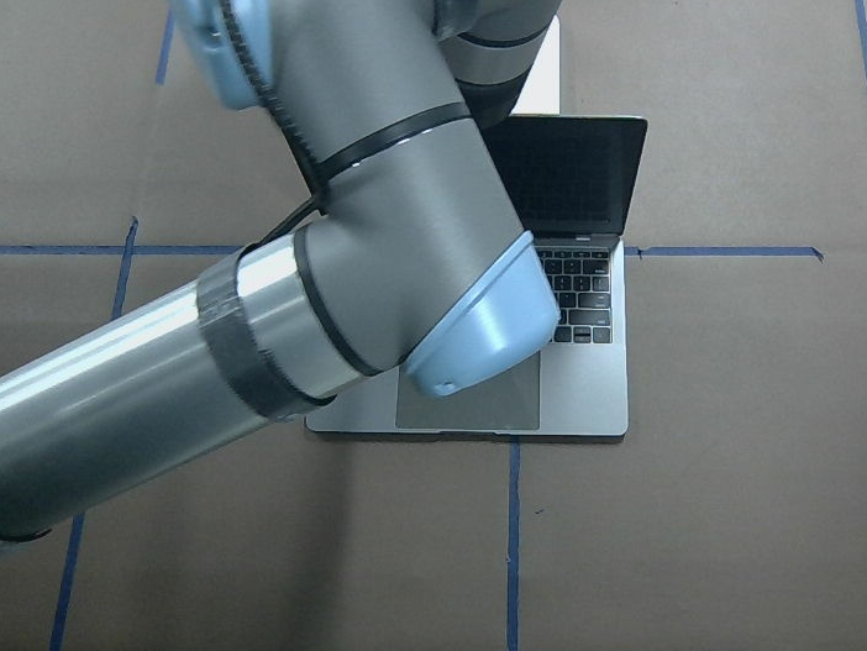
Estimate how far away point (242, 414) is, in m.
0.39
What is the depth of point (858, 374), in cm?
85.4
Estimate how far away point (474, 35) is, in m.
0.43
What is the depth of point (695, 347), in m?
0.86
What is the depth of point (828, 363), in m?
0.86
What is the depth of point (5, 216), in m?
0.90
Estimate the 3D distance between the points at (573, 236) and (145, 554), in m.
0.51
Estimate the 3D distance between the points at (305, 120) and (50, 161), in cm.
73.5
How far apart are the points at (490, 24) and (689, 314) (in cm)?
50.5
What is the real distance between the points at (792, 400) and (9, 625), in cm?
74.5
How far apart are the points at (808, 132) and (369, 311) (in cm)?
72.8
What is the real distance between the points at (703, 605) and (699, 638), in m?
0.03
